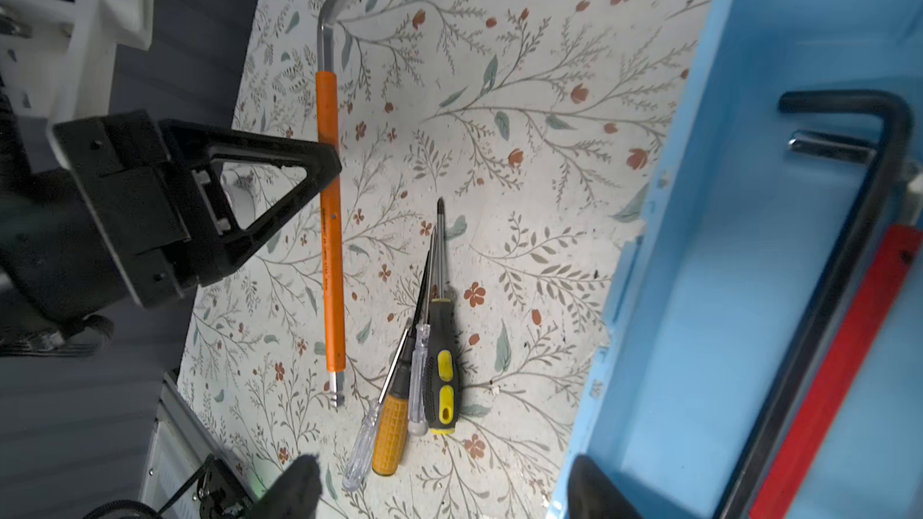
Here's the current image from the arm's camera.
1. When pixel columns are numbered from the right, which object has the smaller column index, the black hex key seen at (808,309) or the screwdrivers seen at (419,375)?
the black hex key
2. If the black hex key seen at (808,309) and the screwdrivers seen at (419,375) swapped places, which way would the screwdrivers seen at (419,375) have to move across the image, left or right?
right
